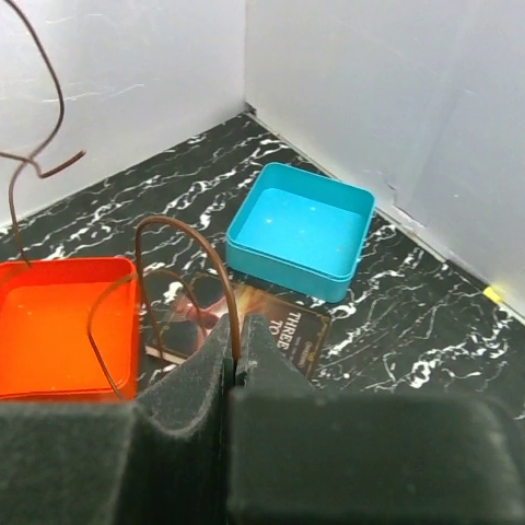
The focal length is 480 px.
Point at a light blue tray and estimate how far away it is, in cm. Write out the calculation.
Location: (301, 221)
Endpoints: (240, 210), (360, 250)
Apparent size = √((360 - 240)² + (250 - 210)²) = 126 px
Physical size ≈ 19.6 cm
Depth = focal length × physical size / apparent size = 480 × 19.6 / 126 = 74.7 cm
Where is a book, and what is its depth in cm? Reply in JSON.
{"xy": [298, 327], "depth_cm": 63.5}
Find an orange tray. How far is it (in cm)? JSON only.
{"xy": [41, 295], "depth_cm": 64.6}
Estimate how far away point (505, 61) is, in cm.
54.8
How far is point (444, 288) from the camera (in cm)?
70.4
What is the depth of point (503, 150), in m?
0.603
